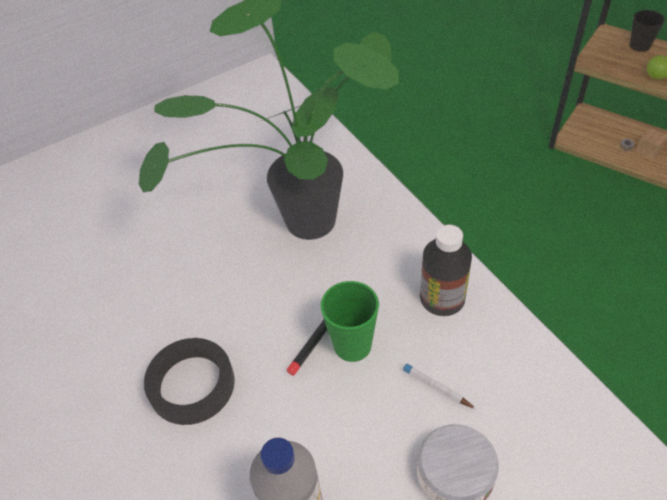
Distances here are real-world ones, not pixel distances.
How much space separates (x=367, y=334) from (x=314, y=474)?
192mm

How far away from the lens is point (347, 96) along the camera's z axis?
220.9 centimetres

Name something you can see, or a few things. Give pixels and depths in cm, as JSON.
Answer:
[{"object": "marker", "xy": [307, 349], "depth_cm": 85.0}]

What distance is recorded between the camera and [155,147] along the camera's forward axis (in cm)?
81.8

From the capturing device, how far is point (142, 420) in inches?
32.14

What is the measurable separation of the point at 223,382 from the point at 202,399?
0.031 meters

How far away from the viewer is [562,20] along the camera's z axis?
2.398 metres

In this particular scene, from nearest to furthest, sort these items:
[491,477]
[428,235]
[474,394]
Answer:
[491,477], [474,394], [428,235]

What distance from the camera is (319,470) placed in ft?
2.513

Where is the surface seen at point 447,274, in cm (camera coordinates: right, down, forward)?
(13.4, 2.9, 81.4)

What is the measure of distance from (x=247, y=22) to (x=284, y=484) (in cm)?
46.6

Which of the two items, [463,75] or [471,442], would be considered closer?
[471,442]

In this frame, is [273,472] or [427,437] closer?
[273,472]

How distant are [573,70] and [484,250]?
1.707ft

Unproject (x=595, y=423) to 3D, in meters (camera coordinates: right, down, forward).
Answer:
(0.296, 0.197, 0.781)

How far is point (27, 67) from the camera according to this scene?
103.0 centimetres

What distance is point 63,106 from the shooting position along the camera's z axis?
3.621 feet

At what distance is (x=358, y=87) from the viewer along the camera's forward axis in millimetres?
2232
